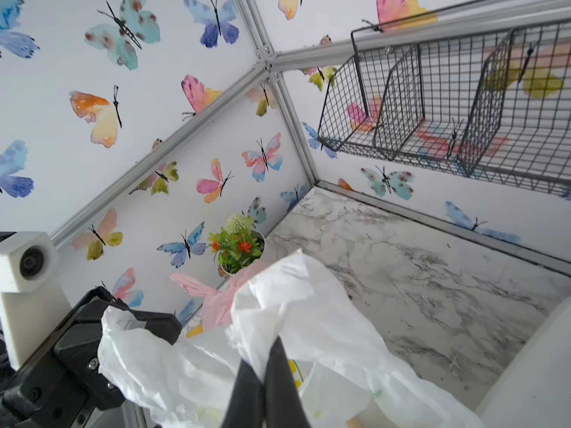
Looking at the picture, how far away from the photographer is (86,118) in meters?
0.479

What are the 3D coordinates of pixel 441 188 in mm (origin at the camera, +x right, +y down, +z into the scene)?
(334, -54, 607)

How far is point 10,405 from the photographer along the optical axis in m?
0.139

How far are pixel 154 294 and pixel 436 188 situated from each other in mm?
746

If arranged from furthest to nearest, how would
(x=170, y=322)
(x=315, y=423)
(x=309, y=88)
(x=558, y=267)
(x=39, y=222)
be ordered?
(x=309, y=88), (x=558, y=267), (x=39, y=222), (x=170, y=322), (x=315, y=423)

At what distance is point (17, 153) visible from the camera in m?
0.426

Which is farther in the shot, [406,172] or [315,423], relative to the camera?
[406,172]

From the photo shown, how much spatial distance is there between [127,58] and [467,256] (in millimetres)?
795

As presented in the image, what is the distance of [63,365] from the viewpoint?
15.7 centimetres

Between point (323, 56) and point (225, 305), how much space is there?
509 millimetres

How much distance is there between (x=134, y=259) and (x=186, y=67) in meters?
0.457

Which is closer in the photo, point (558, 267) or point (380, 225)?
point (558, 267)

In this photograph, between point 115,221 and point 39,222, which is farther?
point 115,221

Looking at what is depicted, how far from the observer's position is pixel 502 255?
0.554m

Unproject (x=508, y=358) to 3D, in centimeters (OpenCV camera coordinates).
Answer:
(34.3, 21.1, 45.4)

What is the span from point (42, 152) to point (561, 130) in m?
0.854

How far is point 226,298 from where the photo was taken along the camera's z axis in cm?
50.0

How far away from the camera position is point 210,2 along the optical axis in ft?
1.823

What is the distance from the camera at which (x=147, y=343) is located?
0.143 meters

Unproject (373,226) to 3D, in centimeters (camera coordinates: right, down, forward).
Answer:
(22.3, 2.8, 70.4)

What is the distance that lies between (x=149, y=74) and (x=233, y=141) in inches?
9.97

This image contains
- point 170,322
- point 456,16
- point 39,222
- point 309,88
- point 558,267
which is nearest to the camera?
point 170,322

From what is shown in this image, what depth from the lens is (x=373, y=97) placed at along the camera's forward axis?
1.829 ft
